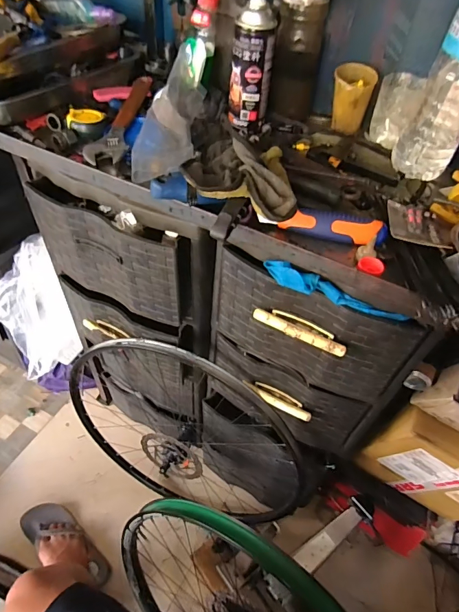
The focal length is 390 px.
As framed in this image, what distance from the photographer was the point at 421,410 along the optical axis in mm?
697

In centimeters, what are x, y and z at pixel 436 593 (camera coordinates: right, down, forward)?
(53.1, 73.7, 94.4)

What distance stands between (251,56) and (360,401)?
1.857 ft

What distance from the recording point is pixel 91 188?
61.4 cm

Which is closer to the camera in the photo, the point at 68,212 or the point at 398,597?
the point at 68,212

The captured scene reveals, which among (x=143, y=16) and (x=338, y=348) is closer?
(x=338, y=348)

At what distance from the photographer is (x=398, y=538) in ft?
3.077

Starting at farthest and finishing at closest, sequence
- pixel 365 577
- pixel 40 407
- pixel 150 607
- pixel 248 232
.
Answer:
pixel 40 407, pixel 365 577, pixel 150 607, pixel 248 232

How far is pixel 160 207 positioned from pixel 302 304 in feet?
0.785

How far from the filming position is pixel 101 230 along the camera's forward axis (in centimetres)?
64.9

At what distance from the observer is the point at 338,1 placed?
675mm

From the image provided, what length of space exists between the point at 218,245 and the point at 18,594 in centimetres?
58.0

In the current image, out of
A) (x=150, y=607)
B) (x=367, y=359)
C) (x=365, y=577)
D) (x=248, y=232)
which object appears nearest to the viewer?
(x=248, y=232)

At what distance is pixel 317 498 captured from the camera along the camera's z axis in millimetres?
1079

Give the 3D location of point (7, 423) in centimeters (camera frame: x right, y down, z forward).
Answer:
(-69.3, 37.0, 121.1)

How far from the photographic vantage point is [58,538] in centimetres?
96.7

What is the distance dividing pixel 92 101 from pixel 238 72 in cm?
27.7

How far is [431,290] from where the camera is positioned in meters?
0.440

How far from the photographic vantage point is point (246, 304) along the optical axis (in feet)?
2.033

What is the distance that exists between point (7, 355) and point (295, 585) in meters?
1.234

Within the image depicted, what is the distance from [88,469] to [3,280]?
1.882ft

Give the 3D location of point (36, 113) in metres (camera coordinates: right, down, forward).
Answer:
(-0.323, -0.318, 0.694)

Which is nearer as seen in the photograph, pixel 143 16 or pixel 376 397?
pixel 376 397
